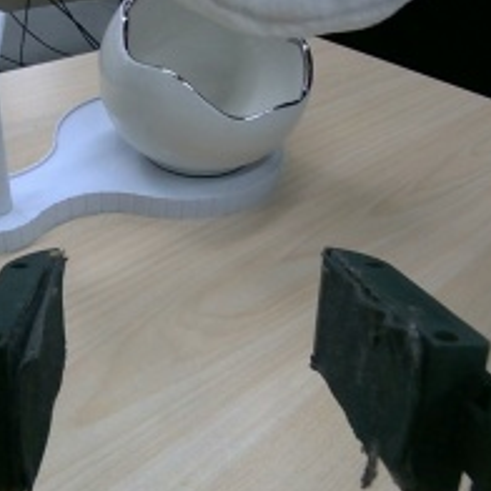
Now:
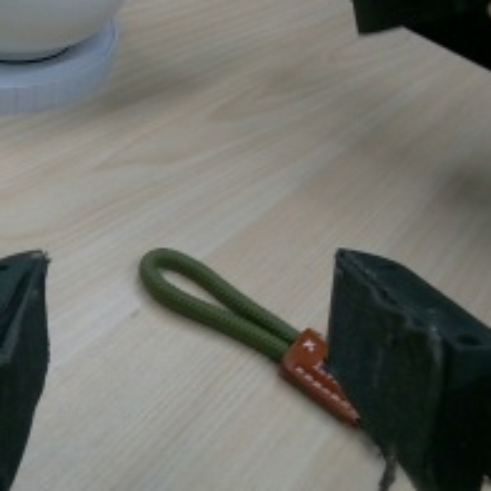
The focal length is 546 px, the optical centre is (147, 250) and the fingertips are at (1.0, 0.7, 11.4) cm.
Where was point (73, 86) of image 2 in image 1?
[254, 193]
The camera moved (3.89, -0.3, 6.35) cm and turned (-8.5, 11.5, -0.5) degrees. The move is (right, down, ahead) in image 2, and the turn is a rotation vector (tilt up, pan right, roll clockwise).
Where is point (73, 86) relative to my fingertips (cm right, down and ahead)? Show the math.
Same point in image 1: (254, 193)
Lens distortion: small
Corrected for the turn = (254, 193) rotated by (8.5, -11.5, 0.5) degrees = (145, 111)
Parallax in x = 145 - 73 = 72 px
Pixels from centre = 145 - 147 = -2 px
Depth = (focal length * move right - pixels from centre * move ahead) / parallax = (546 * 3.89 - (-2) * 6.35) / 72 = (2123.94 - (-12.7)) / 72 = 2136.64 / 72 = 29.7 cm
Right of the camera = (x - centre x) * depth / focal length = (73 - 147) * 29.7 / 546 = -4.0 cm
Down from the camera = (y - centre y) * depth / focal length = (86 - 250) * 29.7 / 546 = -8.9 cm
Offset = (right, down, depth) - fingertips = (-4.0, -8.9, 29.7) - (1.0, 0.7, 11.4) = (-5.0, -9.6, 18.3) cm
Between the fingers? no
